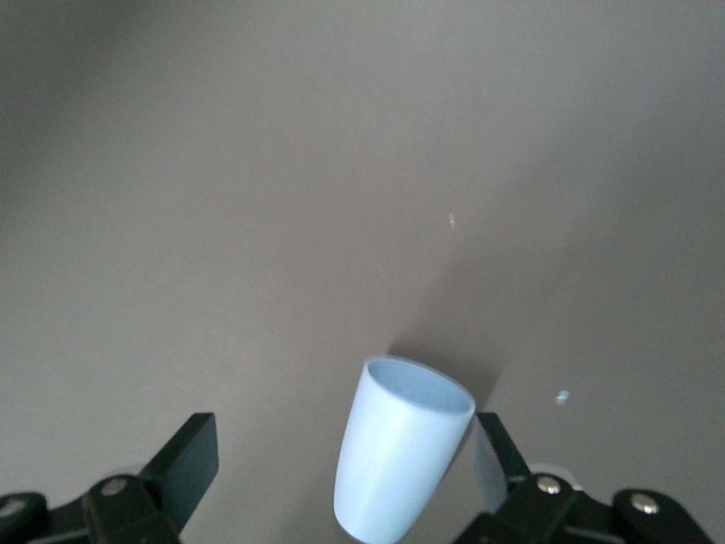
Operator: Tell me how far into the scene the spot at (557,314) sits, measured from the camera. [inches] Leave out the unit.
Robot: 12.7
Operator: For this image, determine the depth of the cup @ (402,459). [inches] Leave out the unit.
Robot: 9.9
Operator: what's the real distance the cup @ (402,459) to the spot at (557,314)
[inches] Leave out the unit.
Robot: 6.3
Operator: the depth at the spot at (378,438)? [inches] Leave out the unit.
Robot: 10.1
